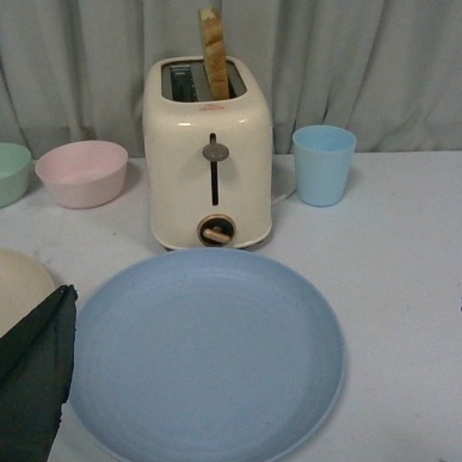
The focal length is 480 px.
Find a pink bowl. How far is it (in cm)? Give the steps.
Position in the image: (94, 162)
Edges: (37, 174), (124, 174)
Span in pixels = 124 - 37 = 87 px
True span ≈ 11.0 cm
Depth = focal length · true span / span in pixels = 480 · 11.0 / 87 = 60.7 cm
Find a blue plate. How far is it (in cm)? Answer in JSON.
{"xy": [210, 349], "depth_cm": 40.3}
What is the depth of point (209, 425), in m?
0.345
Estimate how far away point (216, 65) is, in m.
0.493
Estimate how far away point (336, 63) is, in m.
0.619
